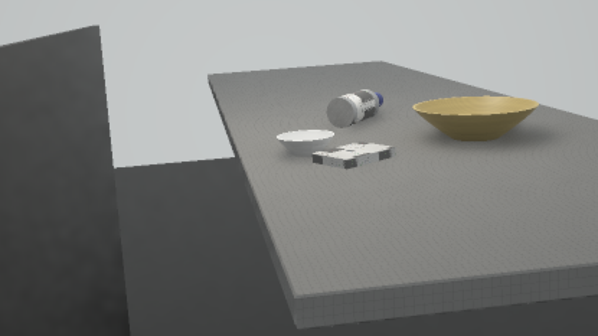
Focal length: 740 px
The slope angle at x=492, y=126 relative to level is 41 degrees.
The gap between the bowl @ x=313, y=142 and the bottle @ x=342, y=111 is 7 inches.
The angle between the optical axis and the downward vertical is 77 degrees.
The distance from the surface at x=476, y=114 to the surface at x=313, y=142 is 10 inches.
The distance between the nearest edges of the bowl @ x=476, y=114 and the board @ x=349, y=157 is 4 inches.
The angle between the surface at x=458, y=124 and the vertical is 48 degrees.
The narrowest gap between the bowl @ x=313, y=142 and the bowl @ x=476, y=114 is 5 inches.
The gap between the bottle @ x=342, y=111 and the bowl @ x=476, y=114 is 5 inches.
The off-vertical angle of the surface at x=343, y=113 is 0 degrees.
